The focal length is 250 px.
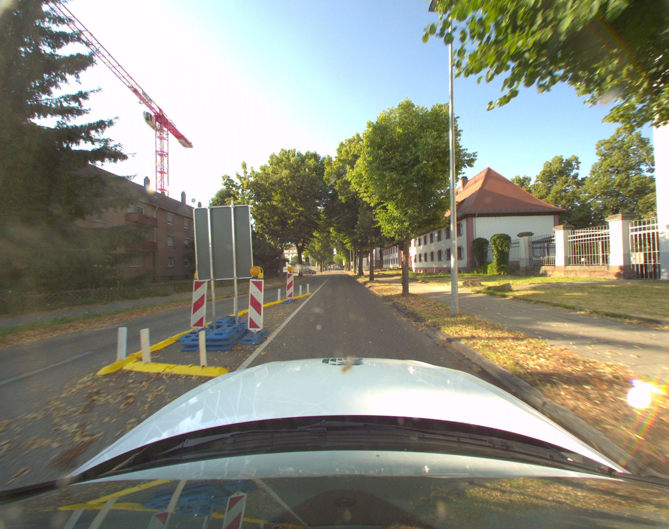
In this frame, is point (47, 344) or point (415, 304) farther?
point (415, 304)

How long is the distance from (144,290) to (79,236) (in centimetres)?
380

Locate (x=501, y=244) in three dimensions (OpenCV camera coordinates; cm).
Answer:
(1516, -174, 2341)

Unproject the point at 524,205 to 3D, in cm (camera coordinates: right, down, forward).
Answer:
(2200, -677, 2970)

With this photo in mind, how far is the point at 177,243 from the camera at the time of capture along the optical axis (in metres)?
34.2

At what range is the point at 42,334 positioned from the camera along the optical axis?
6105 millimetres

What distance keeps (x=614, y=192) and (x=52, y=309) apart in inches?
1994

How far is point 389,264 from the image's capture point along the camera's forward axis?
7720 cm

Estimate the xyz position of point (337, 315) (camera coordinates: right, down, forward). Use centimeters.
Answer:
(-4, 163, 786)

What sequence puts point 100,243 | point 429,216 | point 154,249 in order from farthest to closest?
point 154,249 → point 100,243 → point 429,216

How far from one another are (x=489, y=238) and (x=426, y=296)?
922 inches

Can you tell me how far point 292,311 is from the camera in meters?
8.72

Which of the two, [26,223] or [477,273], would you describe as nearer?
[26,223]

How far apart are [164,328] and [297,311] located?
3811 millimetres

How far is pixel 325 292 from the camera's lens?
48.9 ft

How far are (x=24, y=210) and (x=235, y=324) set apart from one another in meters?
12.5

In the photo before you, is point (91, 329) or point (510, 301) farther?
point (510, 301)

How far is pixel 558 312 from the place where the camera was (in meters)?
6.60

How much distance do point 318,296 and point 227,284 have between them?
1113cm

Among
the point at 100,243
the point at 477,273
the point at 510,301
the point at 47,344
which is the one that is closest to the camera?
the point at 47,344

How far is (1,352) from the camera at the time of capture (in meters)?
4.93

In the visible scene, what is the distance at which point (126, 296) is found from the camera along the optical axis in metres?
12.0

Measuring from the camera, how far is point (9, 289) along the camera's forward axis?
992 centimetres
